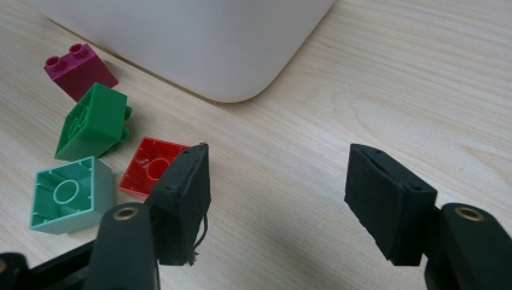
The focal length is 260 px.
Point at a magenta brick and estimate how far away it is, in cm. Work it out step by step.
Pixel: (77, 69)
Opposite edges: (61, 87), (98, 58)
Apparent size = sqrt((98 - 61)^2 + (87 - 58)^2) = 47 px
Physical size ≈ 3.0 cm
Distance from the camera = focal length * physical size / apparent size = 260 * 3.0 / 47 = 16.6 cm
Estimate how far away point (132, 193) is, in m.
0.133
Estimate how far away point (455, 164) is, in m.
0.152
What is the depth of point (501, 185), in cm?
14.5
